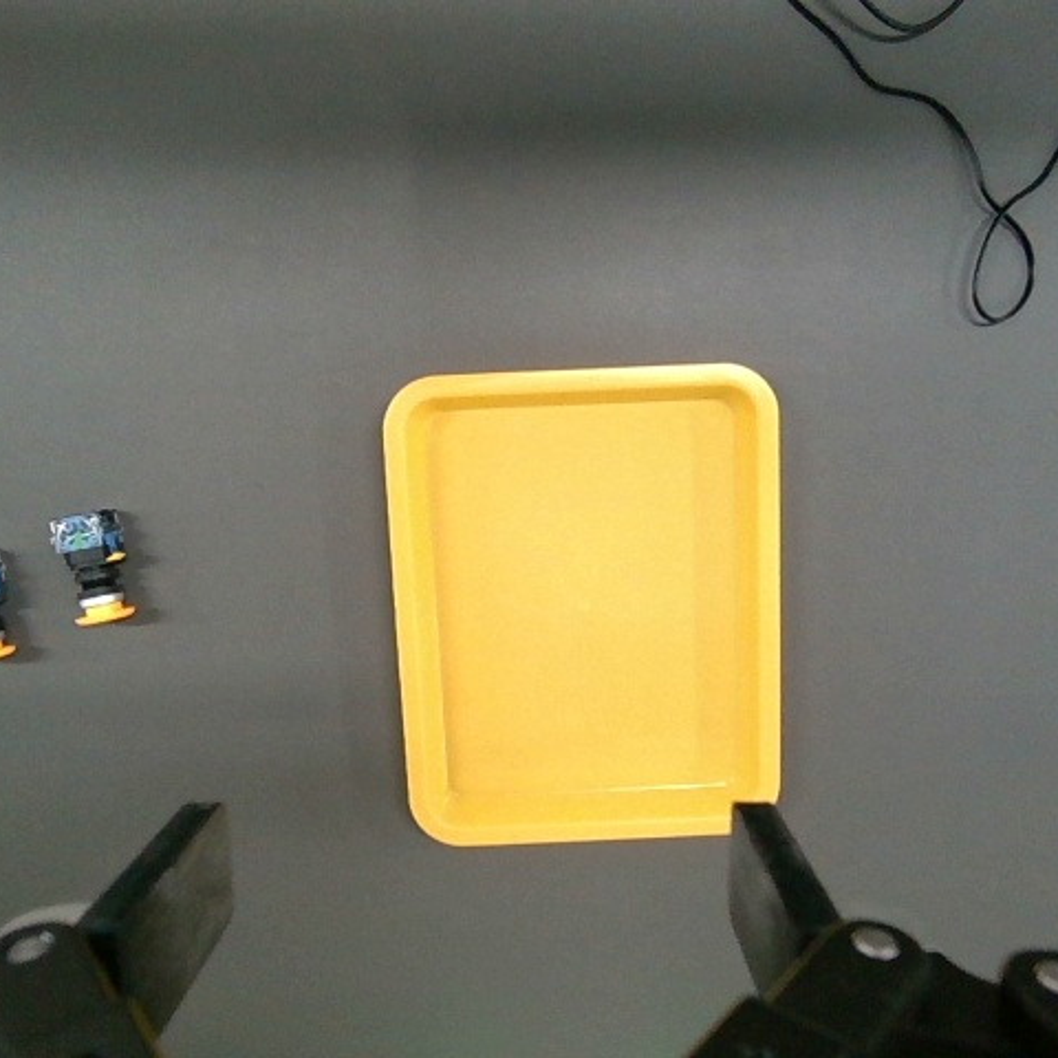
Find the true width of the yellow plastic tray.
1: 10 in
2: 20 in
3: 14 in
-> 1: 10 in
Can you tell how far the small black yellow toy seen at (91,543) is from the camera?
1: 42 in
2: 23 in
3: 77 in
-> 2: 23 in
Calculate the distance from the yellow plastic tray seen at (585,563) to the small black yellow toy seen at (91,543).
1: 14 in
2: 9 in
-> 1: 14 in
